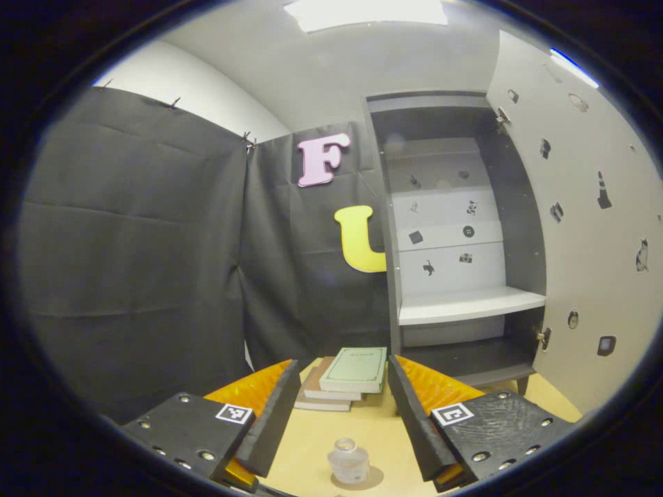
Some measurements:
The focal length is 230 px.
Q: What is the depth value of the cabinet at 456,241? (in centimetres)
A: 68.4
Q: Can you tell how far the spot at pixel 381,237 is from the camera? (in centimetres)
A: 95.7
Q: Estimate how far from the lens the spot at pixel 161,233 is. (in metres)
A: 0.739
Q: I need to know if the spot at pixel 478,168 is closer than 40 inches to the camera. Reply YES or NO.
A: YES
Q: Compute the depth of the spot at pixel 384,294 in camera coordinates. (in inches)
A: 36.3
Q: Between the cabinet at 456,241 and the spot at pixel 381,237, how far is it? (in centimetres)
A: 35.0
